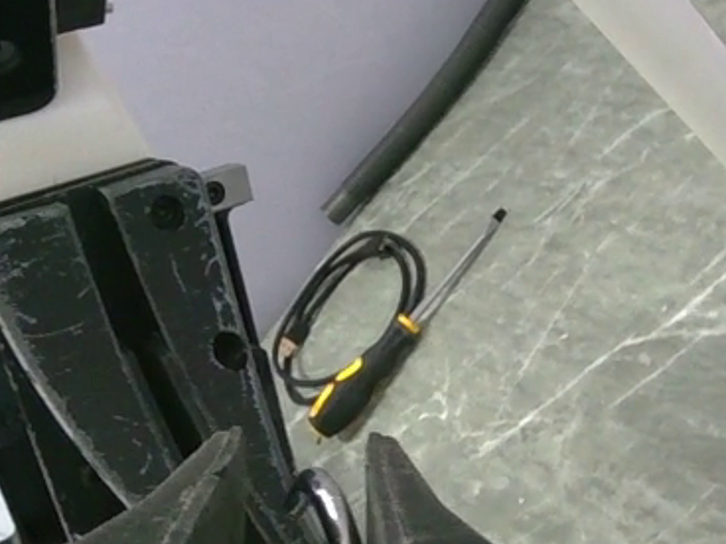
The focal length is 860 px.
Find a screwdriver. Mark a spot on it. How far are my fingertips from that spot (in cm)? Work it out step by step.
Where the fingertips would meet: pixel (301, 452), depth ≈ 14.9 cm
Screwdriver: pixel (346, 397), depth ≈ 59.0 cm
Ahead = object depth - fingertip depth = 59.0 - 14.9 = 44.1 cm
Right of the fingertips ≈ 1.3 cm
Down from the fingertips ≈ 1.7 cm
Total distance = sqrt(ahead^2 + right^2 + down^2) = sqrt(44.1^2 + 1.3^2 + 1.7^2) = 44.2 cm
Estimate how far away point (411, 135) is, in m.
0.71
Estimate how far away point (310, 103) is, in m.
0.72
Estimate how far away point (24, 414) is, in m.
0.19
